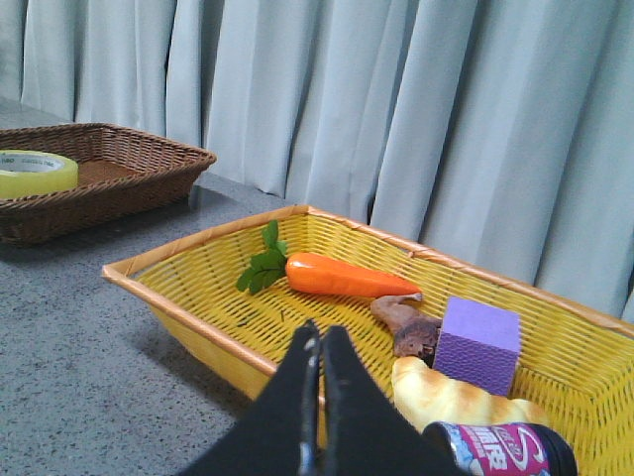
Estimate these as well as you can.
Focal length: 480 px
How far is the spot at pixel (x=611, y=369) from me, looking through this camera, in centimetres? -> Around 41.2 cm
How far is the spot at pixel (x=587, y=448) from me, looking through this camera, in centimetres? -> Around 35.8 cm
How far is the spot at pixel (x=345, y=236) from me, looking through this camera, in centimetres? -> Around 55.9 cm
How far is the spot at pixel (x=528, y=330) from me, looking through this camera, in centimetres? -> Around 45.2 cm
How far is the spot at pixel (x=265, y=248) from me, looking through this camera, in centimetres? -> Around 52.1 cm
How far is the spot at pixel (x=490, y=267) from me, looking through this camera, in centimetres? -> Around 65.9 cm
